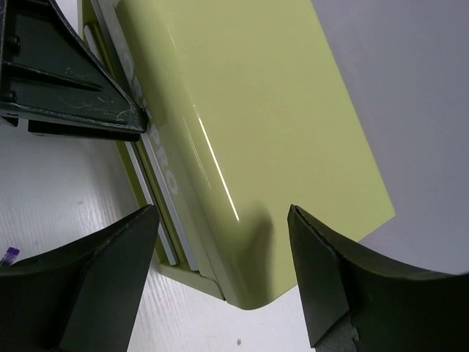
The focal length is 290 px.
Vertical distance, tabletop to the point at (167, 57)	202 mm
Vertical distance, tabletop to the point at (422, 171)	138 mm
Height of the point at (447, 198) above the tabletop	157 mm
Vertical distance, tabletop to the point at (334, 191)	208 mm
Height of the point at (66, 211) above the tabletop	0 mm
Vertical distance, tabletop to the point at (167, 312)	0 mm
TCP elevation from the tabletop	210 mm
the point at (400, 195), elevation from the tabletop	99 mm
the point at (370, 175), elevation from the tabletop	209 mm
